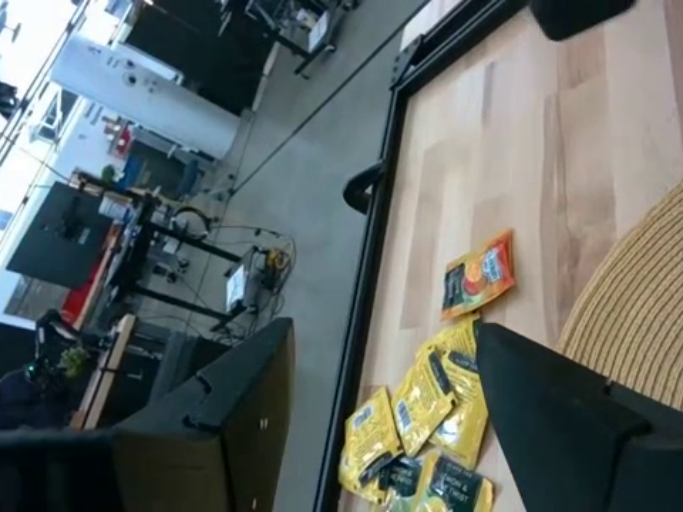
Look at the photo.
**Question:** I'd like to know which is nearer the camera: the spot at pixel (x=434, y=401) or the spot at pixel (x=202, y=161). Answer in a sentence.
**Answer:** In the comparison between the spot at pixel (x=434, y=401) and the spot at pixel (x=202, y=161), the closer to the camera is the spot at pixel (x=434, y=401).

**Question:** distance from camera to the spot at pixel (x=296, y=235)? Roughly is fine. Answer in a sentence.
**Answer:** Along the camera's viewing axis, the spot at pixel (x=296, y=235) is 3.3 m out.

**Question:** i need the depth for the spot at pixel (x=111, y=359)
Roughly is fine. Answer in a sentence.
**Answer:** Along the camera's viewing axis, the spot at pixel (x=111, y=359) is 2.6 m out.

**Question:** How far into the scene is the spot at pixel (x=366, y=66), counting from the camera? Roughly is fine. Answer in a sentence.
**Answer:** The picture puts the spot at pixel (x=366, y=66) at a depth of 3.3 m.

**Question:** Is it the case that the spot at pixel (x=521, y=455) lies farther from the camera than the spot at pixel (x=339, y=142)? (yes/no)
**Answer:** No

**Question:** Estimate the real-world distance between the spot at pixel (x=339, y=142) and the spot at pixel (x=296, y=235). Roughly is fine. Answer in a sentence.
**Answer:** The straight-line distance between the spot at pixel (x=339, y=142) and the spot at pixel (x=296, y=235) is 0.7 m.

